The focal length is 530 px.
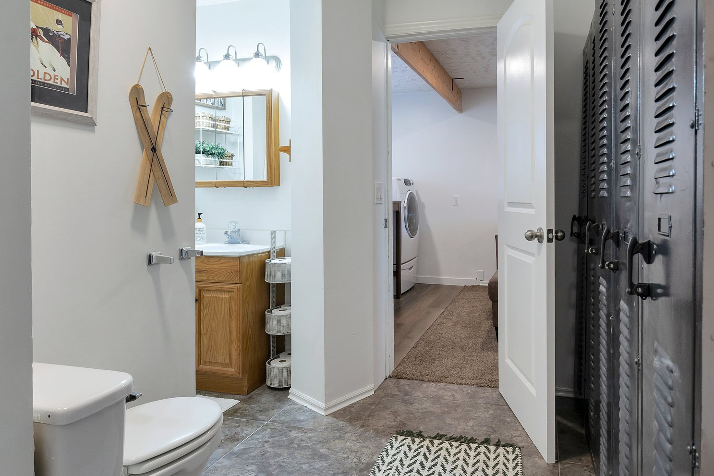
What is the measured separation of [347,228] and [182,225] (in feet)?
3.10

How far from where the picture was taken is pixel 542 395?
216 centimetres

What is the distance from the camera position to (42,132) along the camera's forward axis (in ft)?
4.87

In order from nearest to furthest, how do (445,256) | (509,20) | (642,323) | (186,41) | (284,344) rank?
(642,323) < (186,41) < (509,20) < (284,344) < (445,256)

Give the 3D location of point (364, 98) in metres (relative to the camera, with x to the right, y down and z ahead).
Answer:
(0.04, -0.74, 2.81)

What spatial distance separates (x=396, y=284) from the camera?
5615 millimetres

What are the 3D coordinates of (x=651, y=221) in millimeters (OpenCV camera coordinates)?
(548, -32, 987)

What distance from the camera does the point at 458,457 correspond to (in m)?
2.16

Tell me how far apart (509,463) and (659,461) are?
1286 mm

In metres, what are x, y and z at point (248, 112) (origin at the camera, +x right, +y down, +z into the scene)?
(-0.68, -0.78, 3.30)

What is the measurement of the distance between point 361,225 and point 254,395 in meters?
1.10

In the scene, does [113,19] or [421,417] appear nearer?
[113,19]

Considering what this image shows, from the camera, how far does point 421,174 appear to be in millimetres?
6527

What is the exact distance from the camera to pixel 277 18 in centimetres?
326

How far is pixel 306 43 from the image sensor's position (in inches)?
104

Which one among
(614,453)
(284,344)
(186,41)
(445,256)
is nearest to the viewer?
(614,453)

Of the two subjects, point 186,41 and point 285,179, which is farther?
point 285,179

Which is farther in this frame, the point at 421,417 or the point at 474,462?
the point at 421,417

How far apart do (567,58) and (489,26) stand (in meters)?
0.45

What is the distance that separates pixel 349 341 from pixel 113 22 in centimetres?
181

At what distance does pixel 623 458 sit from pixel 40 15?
6.37ft

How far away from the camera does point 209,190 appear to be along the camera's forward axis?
11.3 feet

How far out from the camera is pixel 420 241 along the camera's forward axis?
21.5ft
